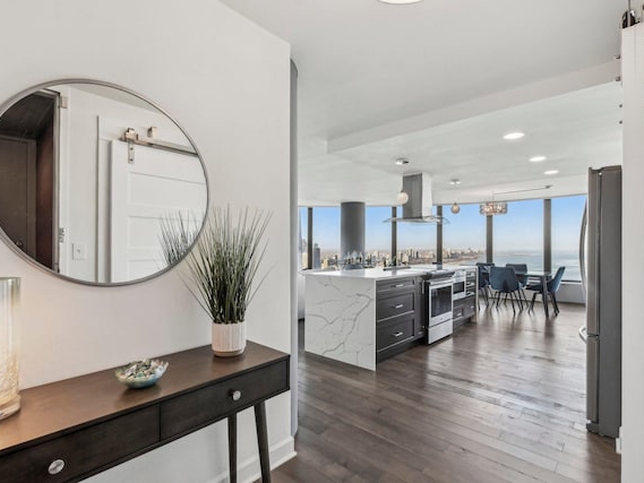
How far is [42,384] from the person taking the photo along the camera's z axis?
1140 millimetres

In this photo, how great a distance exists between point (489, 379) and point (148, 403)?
3140 millimetres

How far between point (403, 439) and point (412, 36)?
8.34 feet

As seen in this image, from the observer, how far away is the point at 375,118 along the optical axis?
10.6 ft

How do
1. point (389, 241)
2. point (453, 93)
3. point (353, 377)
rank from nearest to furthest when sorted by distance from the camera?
point (453, 93) < point (353, 377) < point (389, 241)

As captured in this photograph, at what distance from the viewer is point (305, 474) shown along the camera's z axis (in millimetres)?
1823

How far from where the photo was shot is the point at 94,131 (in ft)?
4.24

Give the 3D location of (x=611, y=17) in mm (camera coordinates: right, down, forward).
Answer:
(1595, -1235, 1829)

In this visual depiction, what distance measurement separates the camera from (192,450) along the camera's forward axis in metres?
1.54

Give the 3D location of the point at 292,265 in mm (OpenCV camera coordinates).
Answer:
(-196, 157, 2147)

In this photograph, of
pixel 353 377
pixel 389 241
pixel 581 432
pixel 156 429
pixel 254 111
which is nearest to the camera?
pixel 156 429

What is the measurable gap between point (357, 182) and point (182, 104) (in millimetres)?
4561

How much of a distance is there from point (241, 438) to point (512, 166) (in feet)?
15.7

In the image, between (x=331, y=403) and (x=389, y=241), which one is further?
(x=389, y=241)

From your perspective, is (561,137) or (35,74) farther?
(561,137)

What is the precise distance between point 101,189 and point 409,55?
6.53 ft

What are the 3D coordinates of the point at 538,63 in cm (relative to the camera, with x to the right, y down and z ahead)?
(150, -123, 230)

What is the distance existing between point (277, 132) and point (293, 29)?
1.95 ft

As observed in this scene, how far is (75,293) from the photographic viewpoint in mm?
1227

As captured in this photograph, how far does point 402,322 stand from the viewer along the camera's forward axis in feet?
12.7

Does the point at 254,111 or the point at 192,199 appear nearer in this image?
the point at 192,199

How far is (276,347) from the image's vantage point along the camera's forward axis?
1.97 meters

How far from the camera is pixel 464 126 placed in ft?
10.1
